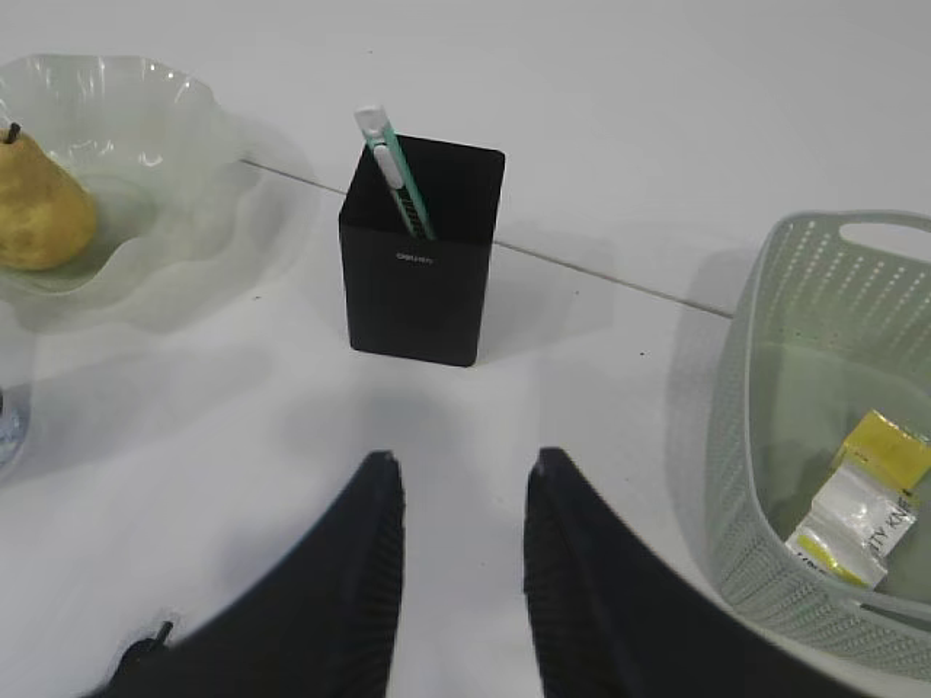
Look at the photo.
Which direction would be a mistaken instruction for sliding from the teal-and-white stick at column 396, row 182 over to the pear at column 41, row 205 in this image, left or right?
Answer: right
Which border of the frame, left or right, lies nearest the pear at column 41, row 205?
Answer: left
